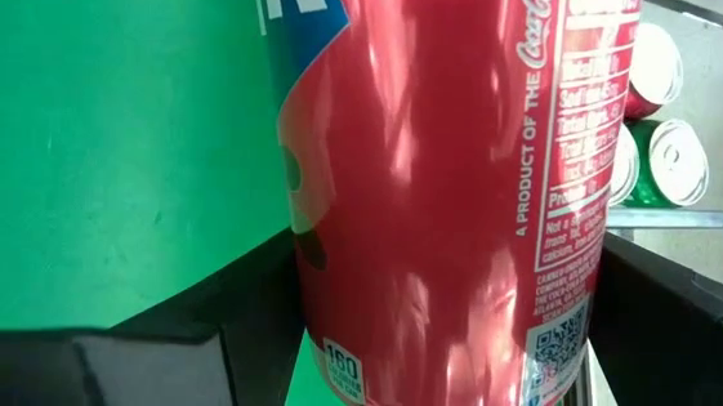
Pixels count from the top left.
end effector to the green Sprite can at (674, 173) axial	15.2 cm
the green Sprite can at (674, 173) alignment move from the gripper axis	15.7 cm to the right; 3.9 cm down
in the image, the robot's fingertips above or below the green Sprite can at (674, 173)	below
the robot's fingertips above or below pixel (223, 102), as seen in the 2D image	below
